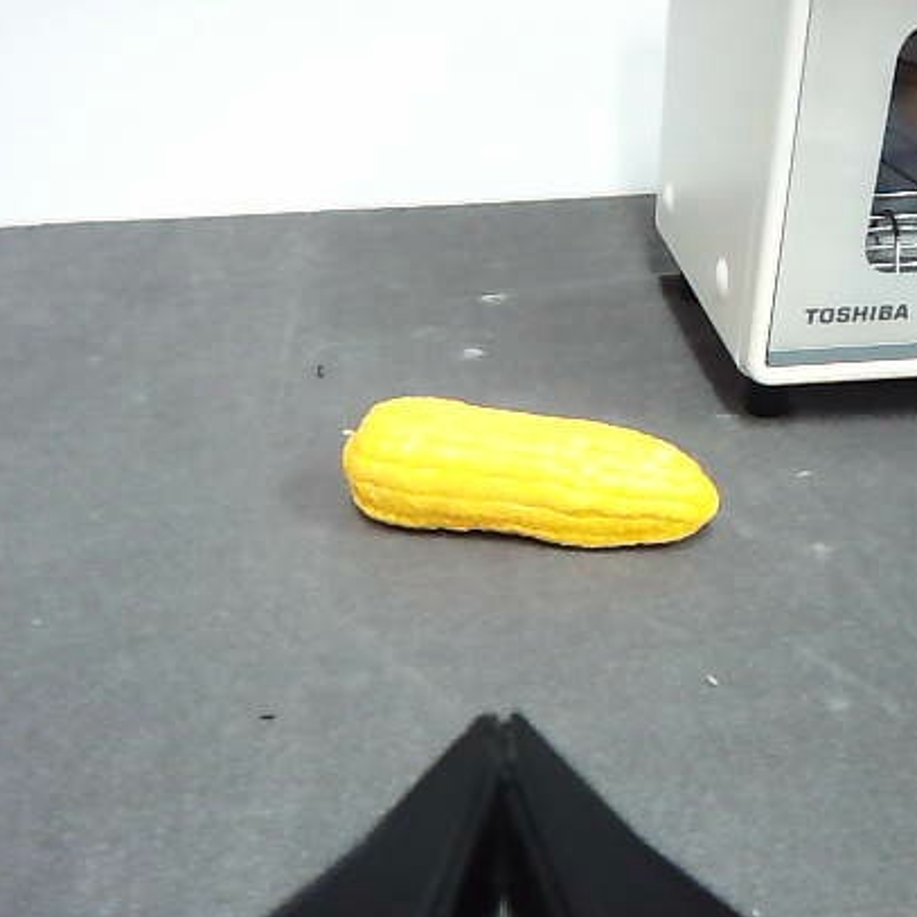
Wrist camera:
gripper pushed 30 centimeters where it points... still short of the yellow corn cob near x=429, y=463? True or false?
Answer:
False
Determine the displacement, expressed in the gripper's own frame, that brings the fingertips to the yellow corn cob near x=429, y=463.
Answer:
2.5 centimeters left; 2.7 centimeters down; 23.7 centimeters forward
